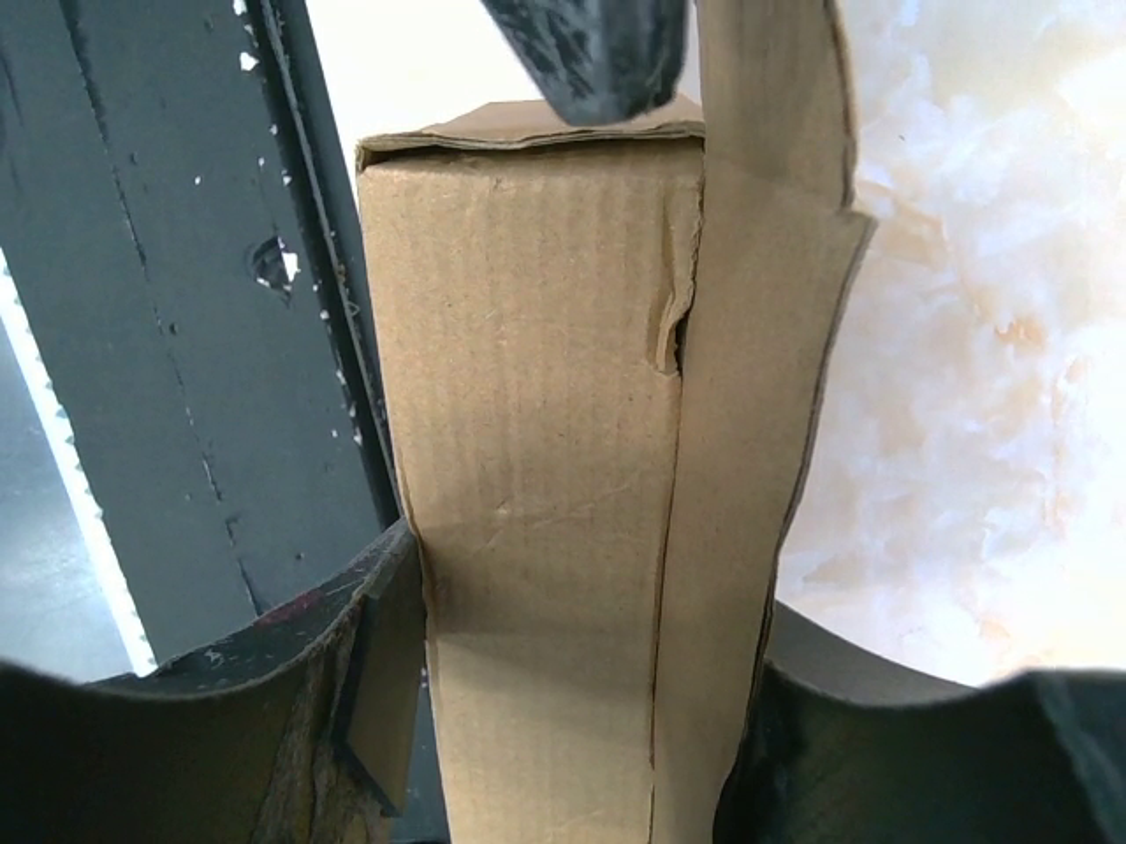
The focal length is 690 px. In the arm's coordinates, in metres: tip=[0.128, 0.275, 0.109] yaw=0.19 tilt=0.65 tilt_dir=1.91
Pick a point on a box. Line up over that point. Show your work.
Box: at (600, 470)
Spot straight below the gripper: (545, 521)
Gap right in the image ≈ 0.014 m
Gap up in the image ≈ 0.023 m
Image right, in the arm's axes = (cos(yaw), sin(yaw)) = (cos(0.19), sin(0.19)) = (0.982, 0.189)
Image up, in the arm's axes = (-sin(yaw), cos(yaw)) = (-0.189, 0.982)
Move = gap right × image right + gap up × image up = 0.014 × (0.982, 0.189) + 0.023 × (-0.189, 0.982) = (0.009, 0.025) m
New position = tip + move = (0.128, 0.275) + (0.009, 0.025) = (0.137, 0.300) m
Distance to move = √(0.009² + 0.025²) = 0.027 m
Lined up to begin with (within 0.02 m)? 0.027 ≥ 0.02, so no
